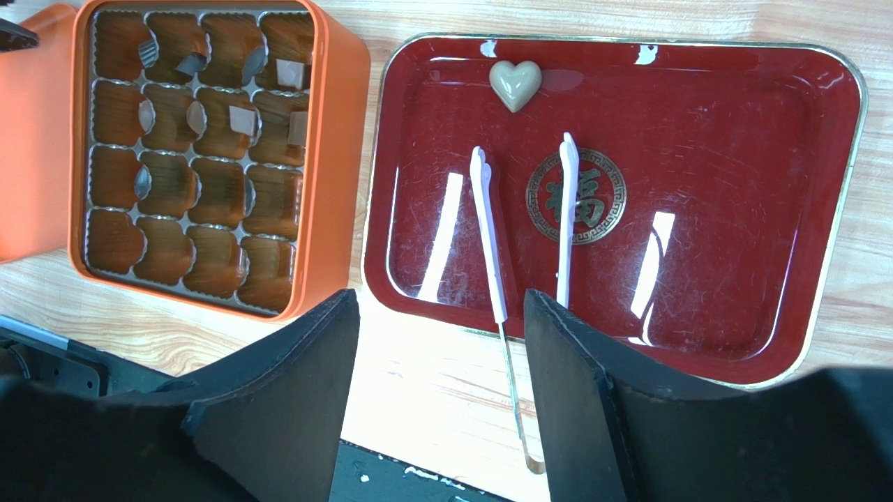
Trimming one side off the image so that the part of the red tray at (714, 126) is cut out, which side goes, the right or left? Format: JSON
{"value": "right"}

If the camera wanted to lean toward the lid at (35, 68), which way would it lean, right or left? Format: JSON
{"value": "left"}

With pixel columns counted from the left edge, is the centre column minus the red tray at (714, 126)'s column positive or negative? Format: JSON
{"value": "negative"}

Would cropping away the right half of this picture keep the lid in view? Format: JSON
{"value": "yes"}

